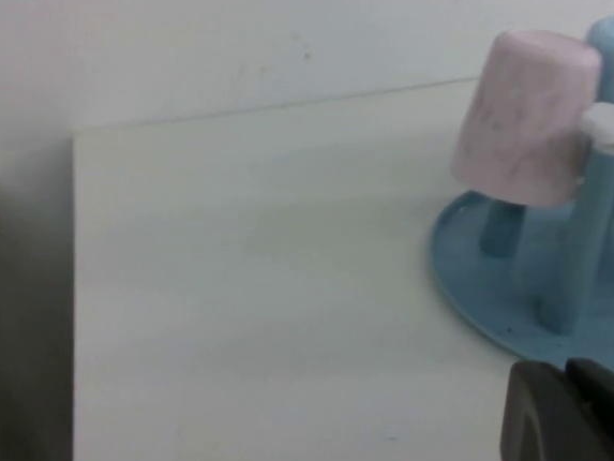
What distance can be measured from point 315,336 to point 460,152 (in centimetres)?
14.2

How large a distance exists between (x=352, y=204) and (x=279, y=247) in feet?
0.24

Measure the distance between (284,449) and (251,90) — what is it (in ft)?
1.16

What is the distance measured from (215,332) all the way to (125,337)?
0.05 metres

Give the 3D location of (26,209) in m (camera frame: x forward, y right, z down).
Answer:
(0.602, -0.260, -0.019)

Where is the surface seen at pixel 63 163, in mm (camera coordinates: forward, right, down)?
(583, -218, -60)

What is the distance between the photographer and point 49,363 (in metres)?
0.73

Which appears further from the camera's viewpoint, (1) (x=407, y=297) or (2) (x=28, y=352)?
(2) (x=28, y=352)

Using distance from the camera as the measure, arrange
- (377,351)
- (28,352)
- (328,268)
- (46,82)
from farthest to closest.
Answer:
(28,352)
(46,82)
(328,268)
(377,351)

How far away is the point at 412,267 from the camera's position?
43.3cm

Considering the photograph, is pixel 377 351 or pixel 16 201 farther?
pixel 16 201

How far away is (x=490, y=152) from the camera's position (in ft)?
1.24

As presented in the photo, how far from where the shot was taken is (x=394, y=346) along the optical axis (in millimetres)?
381

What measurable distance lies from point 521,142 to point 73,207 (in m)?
0.32

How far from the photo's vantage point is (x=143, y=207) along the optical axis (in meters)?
0.49

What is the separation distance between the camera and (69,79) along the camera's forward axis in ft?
1.76

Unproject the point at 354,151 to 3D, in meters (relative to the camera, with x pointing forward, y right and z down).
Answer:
(0.541, 0.039, -0.066)

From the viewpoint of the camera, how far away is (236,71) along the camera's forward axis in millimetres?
570

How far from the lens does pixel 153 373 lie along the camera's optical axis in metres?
0.37

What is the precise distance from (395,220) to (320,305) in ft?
0.33

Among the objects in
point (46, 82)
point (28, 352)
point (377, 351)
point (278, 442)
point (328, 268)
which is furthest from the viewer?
point (28, 352)

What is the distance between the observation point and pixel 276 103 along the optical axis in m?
0.60

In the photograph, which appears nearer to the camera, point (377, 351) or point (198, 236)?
point (377, 351)
